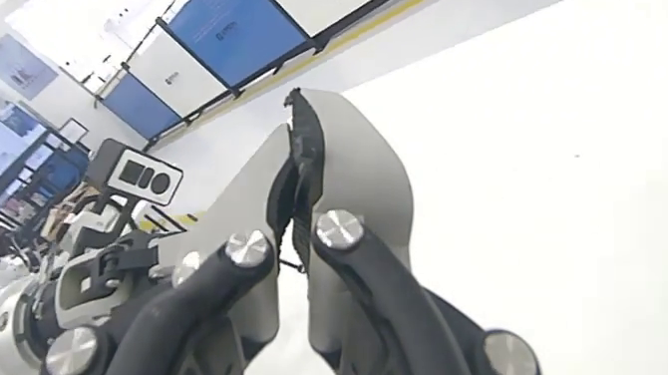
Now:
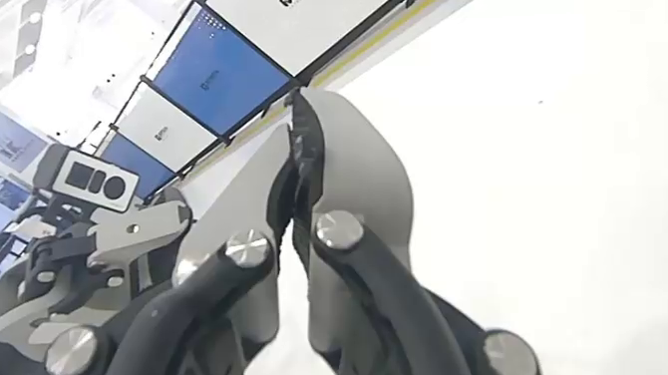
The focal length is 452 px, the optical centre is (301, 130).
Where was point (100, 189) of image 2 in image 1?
[147, 185]
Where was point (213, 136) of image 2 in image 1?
[224, 86]
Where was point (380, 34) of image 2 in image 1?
[404, 4]
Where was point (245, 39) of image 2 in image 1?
out of view
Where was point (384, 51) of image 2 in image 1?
[406, 23]
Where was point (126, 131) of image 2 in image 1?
[137, 71]
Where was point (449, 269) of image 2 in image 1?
[470, 308]
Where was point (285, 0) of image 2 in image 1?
out of view
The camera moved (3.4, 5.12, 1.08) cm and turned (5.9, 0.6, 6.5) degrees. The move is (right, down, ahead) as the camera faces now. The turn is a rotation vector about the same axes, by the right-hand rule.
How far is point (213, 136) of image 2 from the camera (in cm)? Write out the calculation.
In image 1: (224, 86)
Lens distortion: small
Without the rotation = (224, 86) rotated by (-5.9, -0.6, -6.5) degrees = (218, 142)
Shift in y = 142 − 136 = 6 px, too small to triangulate
Depth by eye ≈ 425.9 cm
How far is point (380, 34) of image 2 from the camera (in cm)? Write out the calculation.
In image 1: (404, 4)
Lens distortion: small
Without the rotation = (404, 4) rotated by (-5.9, -0.6, -6.5) degrees = (385, 43)
Shift in y = 43 − 34 = 9 px, too small to triangulate
Depth by eye ≈ 272.3 cm
